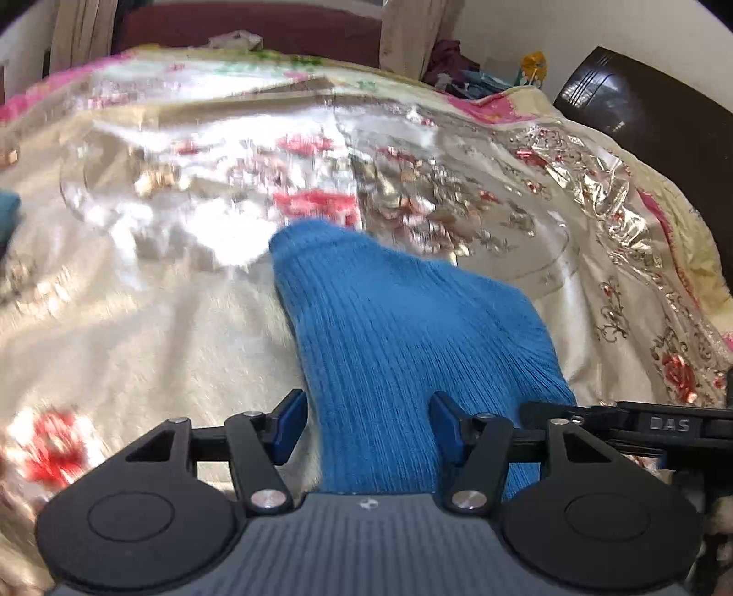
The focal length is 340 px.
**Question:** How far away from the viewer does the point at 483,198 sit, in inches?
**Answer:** 17.2 in

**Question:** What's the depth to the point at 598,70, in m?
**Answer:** 0.927 m

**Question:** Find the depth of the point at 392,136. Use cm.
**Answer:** 51.3 cm

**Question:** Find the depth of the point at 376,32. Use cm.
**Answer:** 143.9 cm

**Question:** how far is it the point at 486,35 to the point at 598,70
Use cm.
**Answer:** 93.0 cm

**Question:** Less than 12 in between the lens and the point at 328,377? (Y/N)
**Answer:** Y

